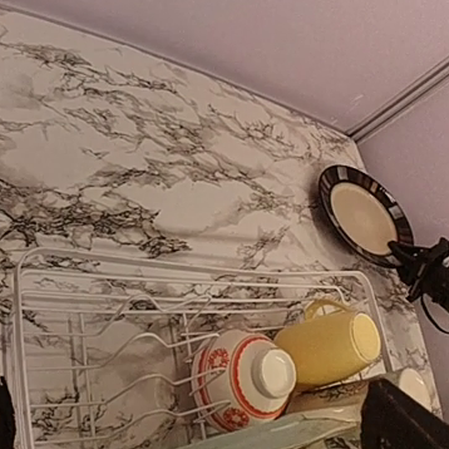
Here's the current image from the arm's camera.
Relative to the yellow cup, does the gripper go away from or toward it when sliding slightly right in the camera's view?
toward
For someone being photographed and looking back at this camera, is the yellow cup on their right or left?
left
